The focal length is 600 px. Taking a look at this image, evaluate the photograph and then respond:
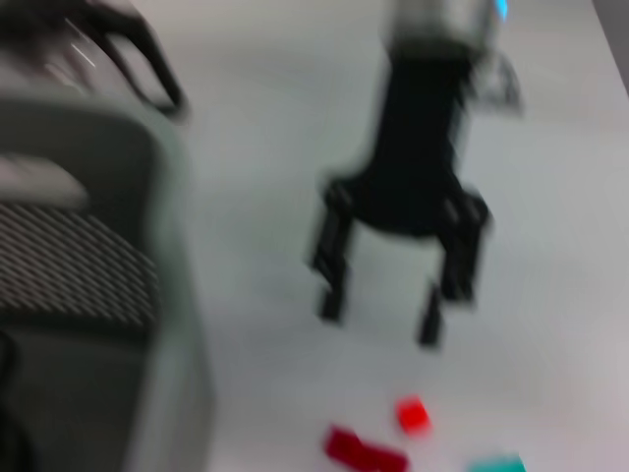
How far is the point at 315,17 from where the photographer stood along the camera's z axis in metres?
0.656

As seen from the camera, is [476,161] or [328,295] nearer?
[328,295]

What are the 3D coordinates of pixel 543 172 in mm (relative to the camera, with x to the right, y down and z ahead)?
(203, -58, 519)

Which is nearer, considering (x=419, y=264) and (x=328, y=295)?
(x=328, y=295)

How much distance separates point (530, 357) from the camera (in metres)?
0.408

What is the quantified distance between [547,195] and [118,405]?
369mm

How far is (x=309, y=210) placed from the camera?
1.591 feet

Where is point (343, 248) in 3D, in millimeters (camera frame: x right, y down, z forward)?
(20, 5, 331)

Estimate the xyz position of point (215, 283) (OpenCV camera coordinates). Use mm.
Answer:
(-68, 32, 439)

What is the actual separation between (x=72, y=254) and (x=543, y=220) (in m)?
0.354

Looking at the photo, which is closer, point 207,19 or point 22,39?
point 22,39

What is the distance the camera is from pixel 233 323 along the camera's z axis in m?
0.419

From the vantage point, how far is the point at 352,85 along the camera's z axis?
586 mm

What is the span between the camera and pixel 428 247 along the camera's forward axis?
465 mm

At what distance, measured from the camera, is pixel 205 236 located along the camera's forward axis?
466mm

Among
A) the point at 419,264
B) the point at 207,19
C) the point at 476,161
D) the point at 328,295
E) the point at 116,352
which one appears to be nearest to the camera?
the point at 328,295

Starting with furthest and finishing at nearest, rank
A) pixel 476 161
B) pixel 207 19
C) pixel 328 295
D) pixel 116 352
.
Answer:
pixel 207 19, pixel 476 161, pixel 116 352, pixel 328 295

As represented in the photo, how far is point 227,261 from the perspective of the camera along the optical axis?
452 mm

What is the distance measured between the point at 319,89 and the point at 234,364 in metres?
0.297

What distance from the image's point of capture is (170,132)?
0.247 metres

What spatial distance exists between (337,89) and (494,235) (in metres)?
0.213

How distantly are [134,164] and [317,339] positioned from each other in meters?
0.191

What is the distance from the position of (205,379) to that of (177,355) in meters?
0.121
